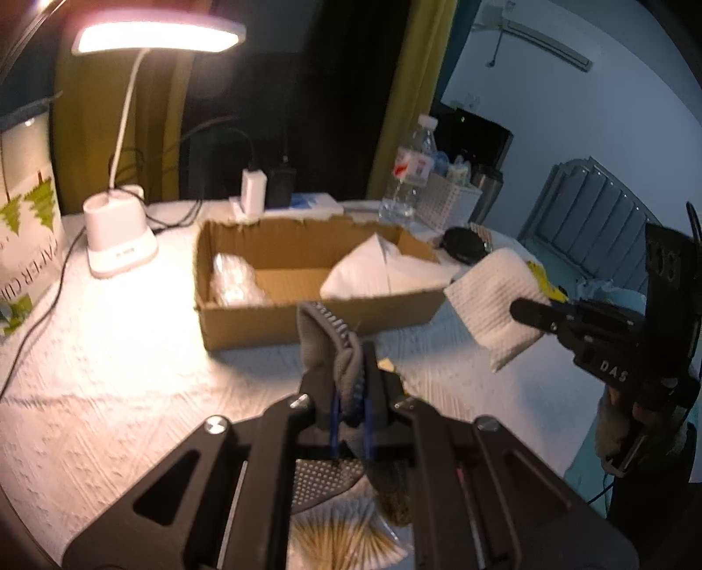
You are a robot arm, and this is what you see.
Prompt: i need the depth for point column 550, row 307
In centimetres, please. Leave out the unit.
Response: 15.2

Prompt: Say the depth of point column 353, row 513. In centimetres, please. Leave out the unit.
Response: 14.2

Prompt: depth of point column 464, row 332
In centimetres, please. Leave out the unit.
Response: 33.2

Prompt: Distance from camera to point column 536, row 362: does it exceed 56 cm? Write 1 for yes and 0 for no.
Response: 0

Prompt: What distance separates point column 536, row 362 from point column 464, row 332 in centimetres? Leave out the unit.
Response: 14.1

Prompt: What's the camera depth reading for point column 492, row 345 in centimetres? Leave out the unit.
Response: 18.7

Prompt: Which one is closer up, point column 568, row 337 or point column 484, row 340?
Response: point column 568, row 337

